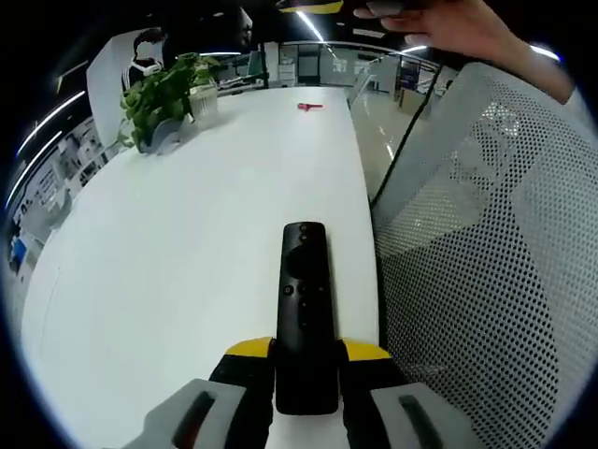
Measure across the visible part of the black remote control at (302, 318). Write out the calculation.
True size: about 3.4 cm
Endpoints: (277, 319), (333, 317)
Size in pixels = sqrt((333 - 277)^2 + (319 - 317)^2) = 56 px
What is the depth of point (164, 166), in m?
0.32
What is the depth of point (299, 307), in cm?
11.5
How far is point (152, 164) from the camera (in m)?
0.35
